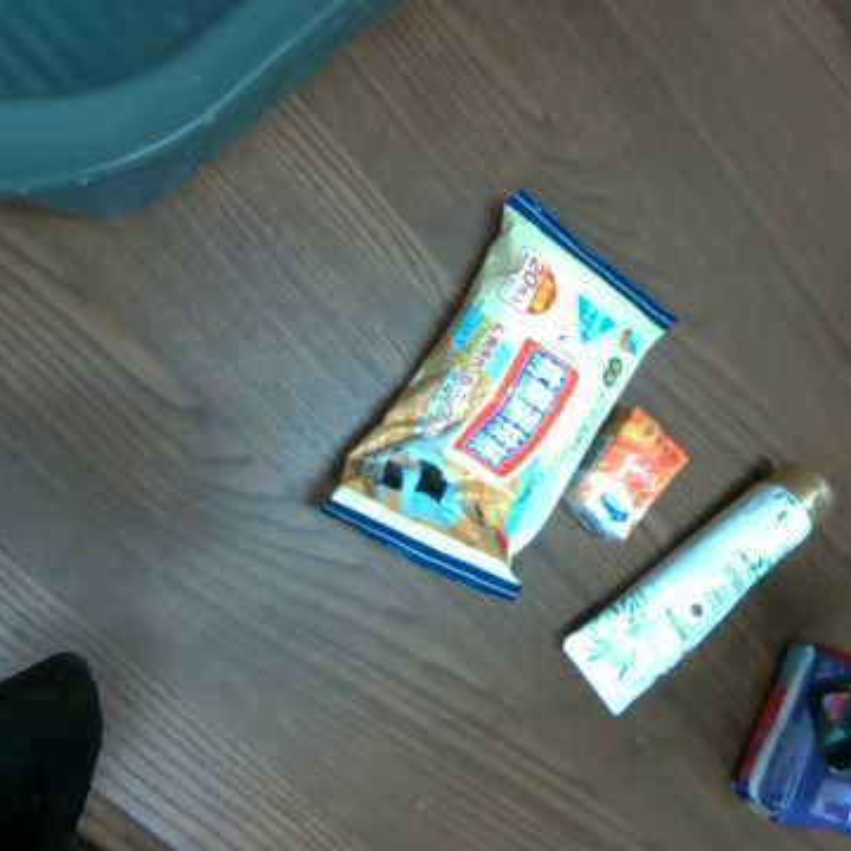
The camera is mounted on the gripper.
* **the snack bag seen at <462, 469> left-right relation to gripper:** left
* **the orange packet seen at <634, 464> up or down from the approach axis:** down
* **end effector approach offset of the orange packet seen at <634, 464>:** 0.365m
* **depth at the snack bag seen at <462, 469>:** 0.463m
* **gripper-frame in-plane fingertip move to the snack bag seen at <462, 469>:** 0.016m left, 0.154m down
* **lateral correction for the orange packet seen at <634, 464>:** right
